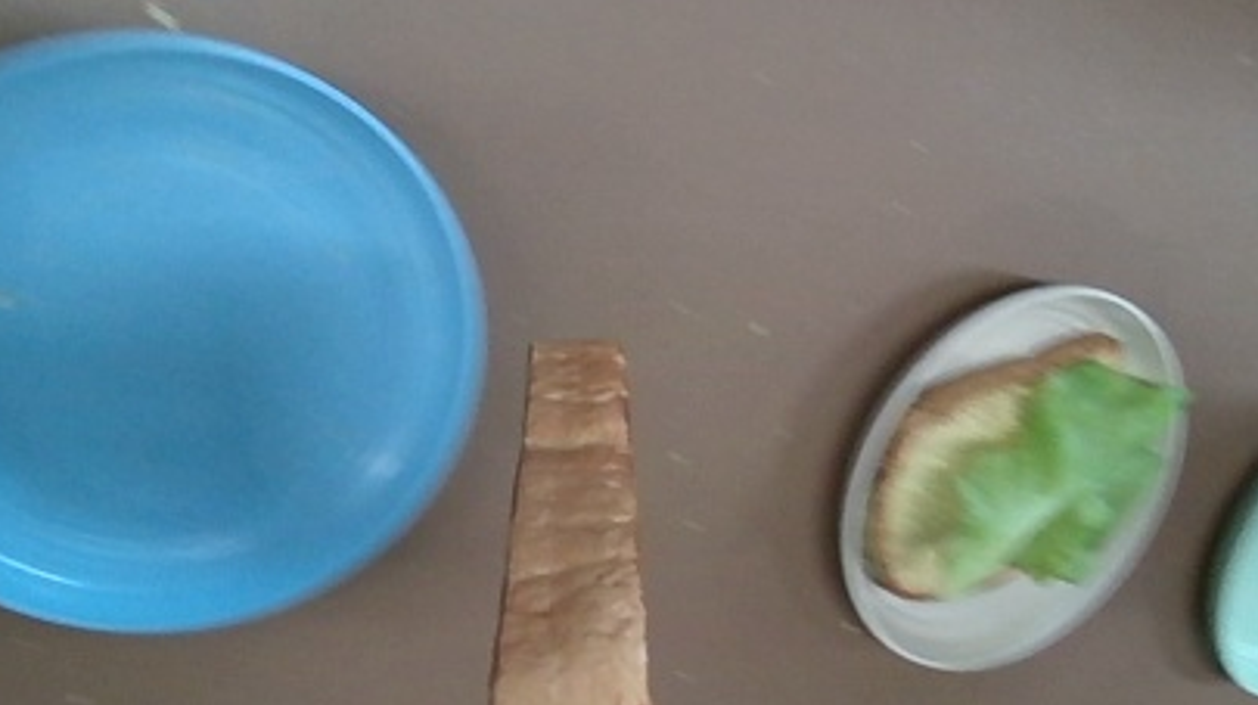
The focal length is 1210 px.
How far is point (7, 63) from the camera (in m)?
0.333
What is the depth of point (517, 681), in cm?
13.7
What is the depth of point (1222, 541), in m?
0.699
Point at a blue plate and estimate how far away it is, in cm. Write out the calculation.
Location: (135, 318)
Edges: (136, 32), (136, 632)
Apparent size = 632 - 32 = 600 px
Actual size ~ 19.6 cm
Depth = focal length * actual size / apparent size = 1210 * 19.6 / 600 = 39.5 cm
